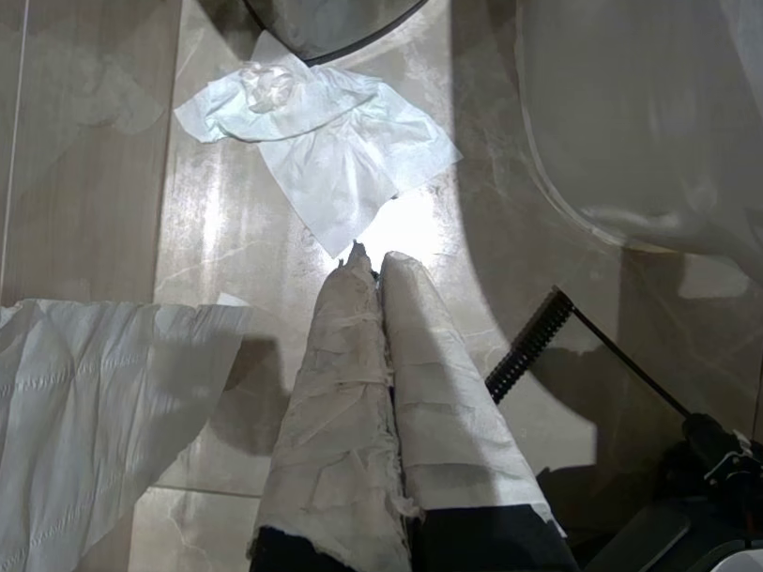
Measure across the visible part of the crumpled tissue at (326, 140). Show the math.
Real size ≈ 19.8 cm
Edge pixels: (241, 68), (393, 197)
Apparent size = √((393 − 241)² + (197 − 68)²) = 199 px
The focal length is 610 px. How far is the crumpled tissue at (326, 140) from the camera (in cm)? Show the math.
Distance from the camera = focal length × real size / apparent size = 610 × 19.8 / 199 = 60.7 cm
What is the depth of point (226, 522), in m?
0.617
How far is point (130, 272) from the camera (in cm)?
55.5
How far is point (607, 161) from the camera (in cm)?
48.6
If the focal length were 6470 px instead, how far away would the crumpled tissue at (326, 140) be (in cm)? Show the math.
Distance from the camera = focal length × real size / apparent size = 6470 × 19.8 / 199 = 643.7 cm
